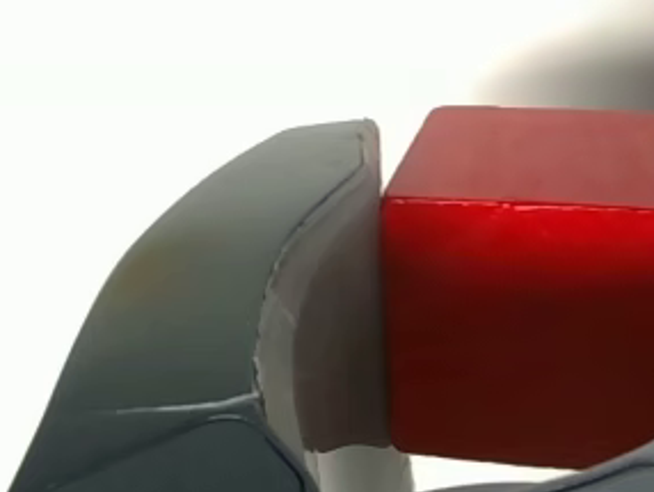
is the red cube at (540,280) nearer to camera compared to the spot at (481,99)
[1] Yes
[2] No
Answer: [1] Yes
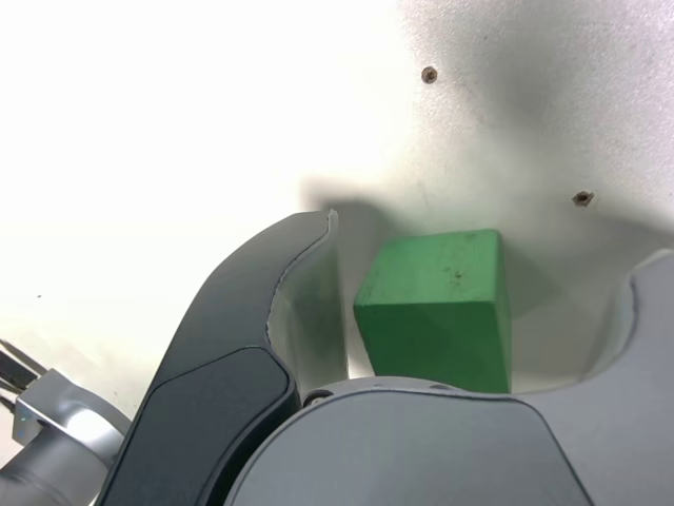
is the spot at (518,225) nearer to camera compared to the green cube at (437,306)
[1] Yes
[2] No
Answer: [2] No
